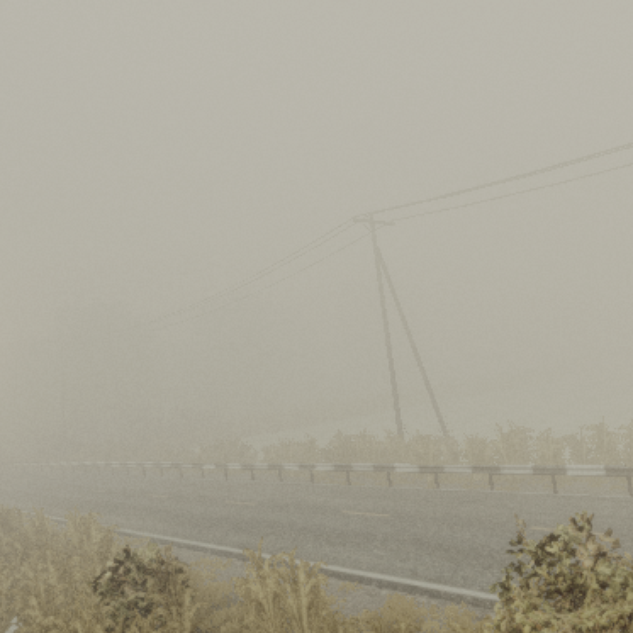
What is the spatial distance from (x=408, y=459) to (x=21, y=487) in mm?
25675

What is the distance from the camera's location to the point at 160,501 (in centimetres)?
2227

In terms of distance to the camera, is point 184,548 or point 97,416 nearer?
point 184,548

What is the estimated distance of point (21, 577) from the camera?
40.2 ft

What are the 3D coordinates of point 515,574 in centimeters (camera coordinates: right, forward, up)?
(393, 1054, -520)

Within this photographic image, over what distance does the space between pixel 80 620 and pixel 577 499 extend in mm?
13014

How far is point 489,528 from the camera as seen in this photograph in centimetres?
1331

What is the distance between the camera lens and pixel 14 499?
28.6 metres

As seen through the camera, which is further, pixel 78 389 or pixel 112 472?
pixel 78 389

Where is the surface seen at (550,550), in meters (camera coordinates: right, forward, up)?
(2.57, 5.89, -2.62)

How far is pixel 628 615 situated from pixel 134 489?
24.5m

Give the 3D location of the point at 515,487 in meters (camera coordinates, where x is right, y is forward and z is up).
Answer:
(6.42, 17.55, -5.70)

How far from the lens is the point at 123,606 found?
30.6 feet

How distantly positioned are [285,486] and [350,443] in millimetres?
3492

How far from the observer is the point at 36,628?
8434 millimetres

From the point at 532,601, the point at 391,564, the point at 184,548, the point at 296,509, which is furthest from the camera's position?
the point at 296,509

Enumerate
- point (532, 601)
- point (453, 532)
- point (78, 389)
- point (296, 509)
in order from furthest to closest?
1. point (78, 389)
2. point (296, 509)
3. point (453, 532)
4. point (532, 601)

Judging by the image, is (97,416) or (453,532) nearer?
(453,532)

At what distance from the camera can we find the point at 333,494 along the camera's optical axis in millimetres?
19395
